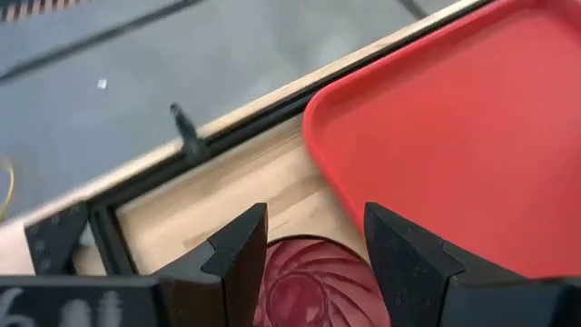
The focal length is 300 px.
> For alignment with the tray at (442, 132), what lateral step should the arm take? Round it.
right by 18 cm
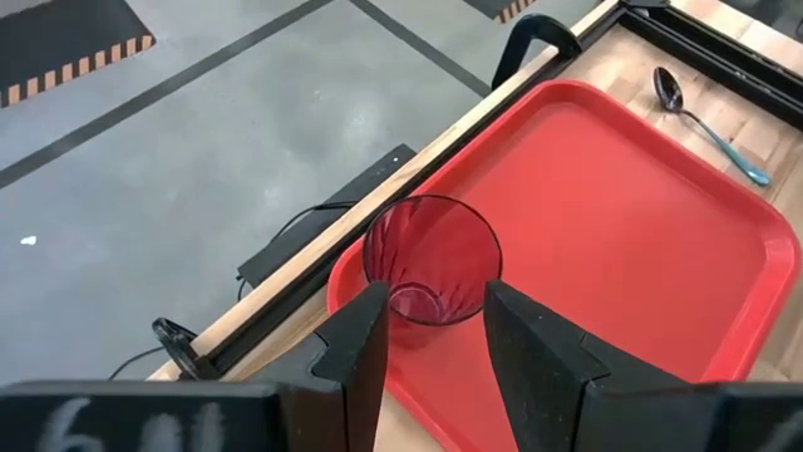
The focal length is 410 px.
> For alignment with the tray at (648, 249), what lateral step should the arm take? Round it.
right by 27 cm
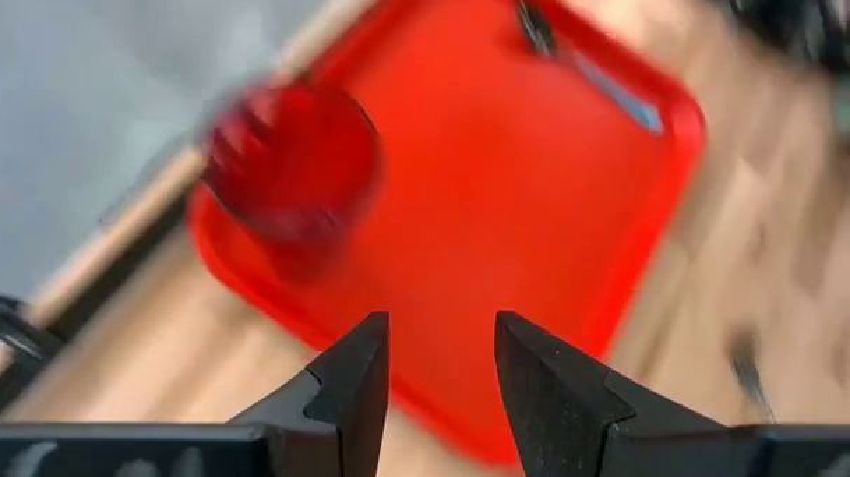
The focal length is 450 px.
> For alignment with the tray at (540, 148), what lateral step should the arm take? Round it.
right by 13 cm
